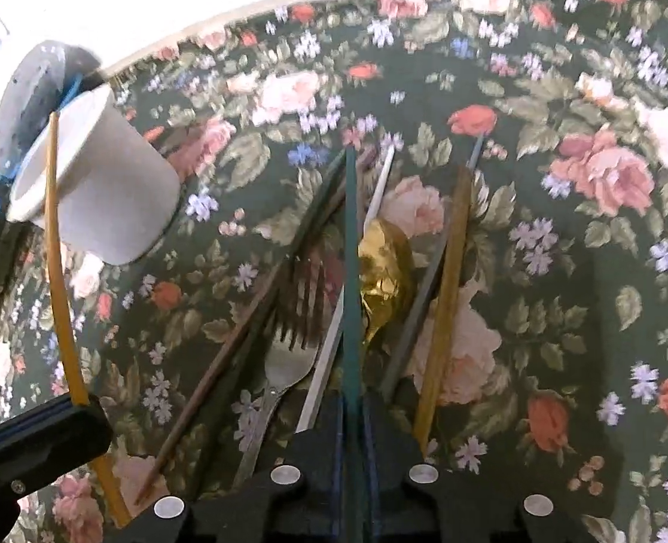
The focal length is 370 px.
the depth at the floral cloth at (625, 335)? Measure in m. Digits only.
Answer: 0.112
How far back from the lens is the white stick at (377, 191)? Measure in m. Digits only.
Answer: 0.184
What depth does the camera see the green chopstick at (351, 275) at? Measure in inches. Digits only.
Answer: 5.6
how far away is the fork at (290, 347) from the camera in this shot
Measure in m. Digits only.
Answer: 0.166
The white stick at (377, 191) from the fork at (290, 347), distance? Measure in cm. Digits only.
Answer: 8.8
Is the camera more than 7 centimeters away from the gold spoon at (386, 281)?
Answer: yep
